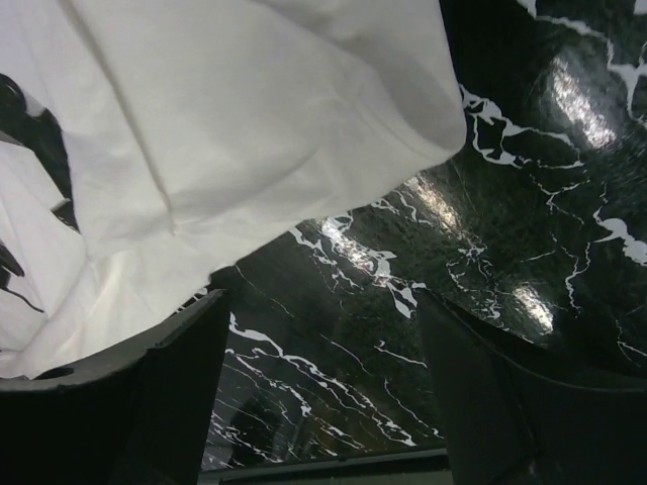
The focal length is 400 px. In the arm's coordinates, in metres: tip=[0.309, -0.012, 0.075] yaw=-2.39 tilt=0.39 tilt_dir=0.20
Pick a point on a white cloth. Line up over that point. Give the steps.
White cloth: pixel (223, 121)
Going straight down, the gripper lands at: (366, 209)
Offset right in the image ≈ -0.068 m
Offset up in the image ≈ 0.040 m
Image right, in the arm's axes = (cos(yaw), sin(yaw)) = (cos(-2.39), sin(-2.39)) = (-0.731, -0.683)
Image up, in the arm's axes = (-sin(yaw), cos(yaw)) = (0.683, -0.731)
Move = offset right * image right + offset up * image up = -0.068 * (-0.731, -0.683) + 0.040 * (0.683, -0.731) = (0.077, 0.017) m
Goal = tip + move = (0.309, -0.012) + (0.077, 0.017) = (0.386, 0.005) m
Length of the move = sqrt(0.077^2 + 0.017^2) = 0.079 m
Lined up before moving (within 0.02 m)? 0.079 >= 0.02, so no
